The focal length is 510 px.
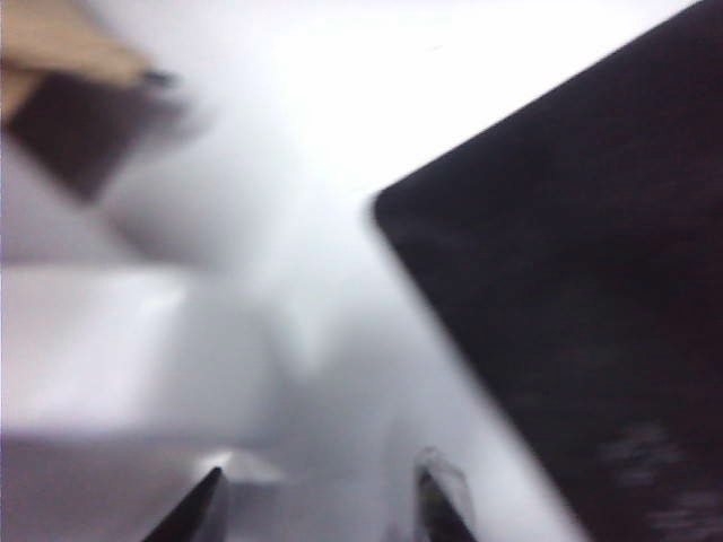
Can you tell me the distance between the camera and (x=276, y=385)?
0.475ft

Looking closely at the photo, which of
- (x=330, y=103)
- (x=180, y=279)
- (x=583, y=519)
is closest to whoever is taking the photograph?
(x=583, y=519)

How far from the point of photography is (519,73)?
0.18 meters

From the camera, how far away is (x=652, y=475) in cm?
11.9

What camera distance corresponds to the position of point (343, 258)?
15.8 cm

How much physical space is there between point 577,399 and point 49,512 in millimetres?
144

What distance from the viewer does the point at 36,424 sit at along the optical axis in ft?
0.49

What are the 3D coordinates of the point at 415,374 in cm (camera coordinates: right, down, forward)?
(1.3, 2.8, 13.9)

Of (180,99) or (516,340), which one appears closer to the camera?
(516,340)

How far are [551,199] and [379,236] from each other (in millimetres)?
53

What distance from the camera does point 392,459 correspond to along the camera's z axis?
13.1cm

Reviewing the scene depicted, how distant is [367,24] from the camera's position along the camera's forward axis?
0.661 ft

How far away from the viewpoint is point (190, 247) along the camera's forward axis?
0.561ft

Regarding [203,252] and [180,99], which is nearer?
[203,252]

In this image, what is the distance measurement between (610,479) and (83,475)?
13.8 cm

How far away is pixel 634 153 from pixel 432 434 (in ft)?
0.34

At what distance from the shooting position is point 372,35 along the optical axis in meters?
0.20

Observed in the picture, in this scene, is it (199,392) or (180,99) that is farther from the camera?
(180,99)

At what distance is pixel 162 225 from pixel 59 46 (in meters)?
0.06

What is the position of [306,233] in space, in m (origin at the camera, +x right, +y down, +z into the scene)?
(-0.020, -0.012, 0.165)

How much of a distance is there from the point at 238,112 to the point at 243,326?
87 millimetres

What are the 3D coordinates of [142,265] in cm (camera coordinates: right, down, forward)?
(-7.5, -0.1, 17.1)

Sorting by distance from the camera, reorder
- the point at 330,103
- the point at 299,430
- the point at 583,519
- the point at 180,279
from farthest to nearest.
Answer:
the point at 330,103 → the point at 180,279 → the point at 299,430 → the point at 583,519
